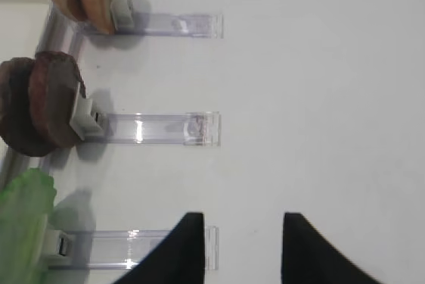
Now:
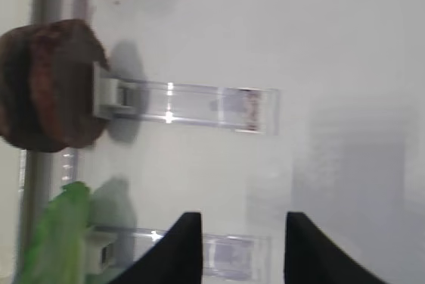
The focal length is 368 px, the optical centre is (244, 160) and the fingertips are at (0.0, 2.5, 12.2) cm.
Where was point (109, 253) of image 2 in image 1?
[66, 249]
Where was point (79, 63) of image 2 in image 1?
[67, 86]
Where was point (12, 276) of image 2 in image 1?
out of view
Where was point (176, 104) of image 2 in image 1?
[138, 129]
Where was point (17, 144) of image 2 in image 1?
[4, 134]
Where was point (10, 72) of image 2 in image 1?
[14, 79]
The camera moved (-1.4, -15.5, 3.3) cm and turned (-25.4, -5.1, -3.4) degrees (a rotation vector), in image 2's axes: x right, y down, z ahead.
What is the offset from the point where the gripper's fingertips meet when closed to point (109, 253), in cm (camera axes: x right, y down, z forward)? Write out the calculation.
Match in image 1: (66, 249)
Lens distortion: small
With the camera's turn undone = (66, 249) rotated by (25.4, 5.1, 3.4) degrees = (105, 73)
Disparity in y = 73 - 253 = -180 px
Pixels from centre = 73 - 160 = -87 px
Depth = (focal length * move down - pixels from centre * move ahead) / disparity = (368 * (-15.5) - (-87) * 3.3) / (-180) = (-5704 - (-287.1)) / (-180) = -5416.9 / (-180) = 30.1 cm
Right of the camera: about -10.9 cm
Down from the camera: about 7.5 cm
Offset = (right, down, depth) - fingertips = (-10.9, 7.5, 30.1) - (0.0, 2.5, 12.2) = (-10.9, 5.0, 17.9) cm
Would the fingertips close on that exact spot? no
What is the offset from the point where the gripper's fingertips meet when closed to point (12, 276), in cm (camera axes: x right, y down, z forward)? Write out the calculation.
Match in image 1: out of view, so can't triangulate
Depth: about 30.2 cm
Right of the camera: about -18.8 cm
Down from the camera: about 9.4 cm
Offset = (right, down, depth) - fingertips = (-18.8, 9.4, 30.2) - (0.0, 2.5, 12.2) = (-18.8, 6.9, 18.0) cm
Would the fingertips close on that exact spot? no
